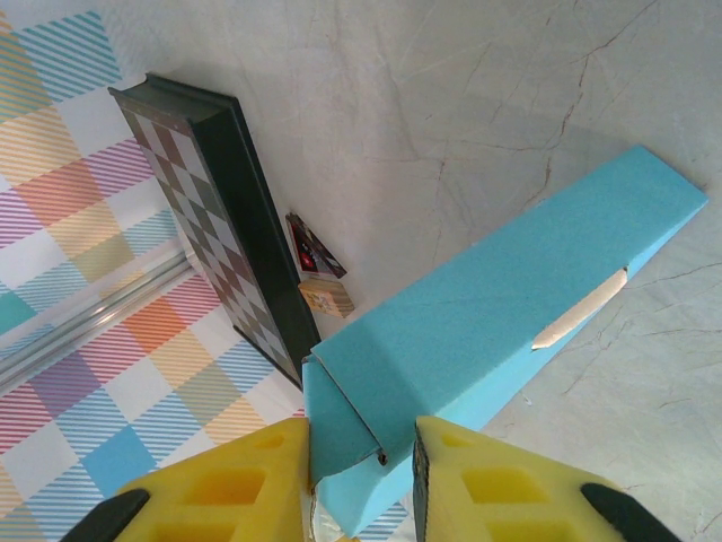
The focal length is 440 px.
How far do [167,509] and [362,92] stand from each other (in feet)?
0.70

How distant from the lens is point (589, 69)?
144mm

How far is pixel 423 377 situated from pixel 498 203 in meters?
0.13

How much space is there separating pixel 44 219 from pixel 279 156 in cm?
46.1

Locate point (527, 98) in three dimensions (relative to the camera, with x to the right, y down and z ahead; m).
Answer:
(0.064, -0.065, 0.165)

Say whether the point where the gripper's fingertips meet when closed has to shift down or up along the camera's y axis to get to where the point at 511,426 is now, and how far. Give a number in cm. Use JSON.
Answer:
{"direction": "down", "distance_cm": 7.3}

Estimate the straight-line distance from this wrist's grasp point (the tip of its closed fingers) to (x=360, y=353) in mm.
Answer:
19

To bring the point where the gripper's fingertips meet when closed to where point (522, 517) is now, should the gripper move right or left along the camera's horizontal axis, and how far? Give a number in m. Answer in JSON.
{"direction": "right", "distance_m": 0.020}

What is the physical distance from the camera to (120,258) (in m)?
0.78

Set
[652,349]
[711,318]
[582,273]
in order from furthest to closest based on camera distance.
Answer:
[652,349] → [711,318] → [582,273]

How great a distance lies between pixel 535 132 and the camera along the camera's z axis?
6.72 inches

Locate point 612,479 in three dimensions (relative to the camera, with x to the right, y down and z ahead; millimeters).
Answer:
(151, 122, 258)

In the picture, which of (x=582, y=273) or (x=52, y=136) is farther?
(x=52, y=136)

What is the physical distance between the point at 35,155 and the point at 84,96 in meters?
0.10

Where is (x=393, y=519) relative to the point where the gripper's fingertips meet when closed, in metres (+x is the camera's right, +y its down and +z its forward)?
(0.062, 0.388, 0.660)

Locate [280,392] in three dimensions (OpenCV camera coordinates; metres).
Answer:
(-0.141, 0.224, 0.828)

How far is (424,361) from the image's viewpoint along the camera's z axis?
102 millimetres

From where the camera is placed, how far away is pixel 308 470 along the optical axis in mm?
87

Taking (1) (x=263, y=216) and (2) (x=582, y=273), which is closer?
(2) (x=582, y=273)

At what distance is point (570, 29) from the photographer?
141 millimetres

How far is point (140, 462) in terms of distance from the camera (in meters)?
0.74

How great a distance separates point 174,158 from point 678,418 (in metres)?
0.41

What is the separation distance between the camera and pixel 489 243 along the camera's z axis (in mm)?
124

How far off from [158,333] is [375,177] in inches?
28.41

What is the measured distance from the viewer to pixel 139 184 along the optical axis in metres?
0.68

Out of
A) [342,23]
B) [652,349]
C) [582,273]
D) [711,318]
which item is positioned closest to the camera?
[582,273]
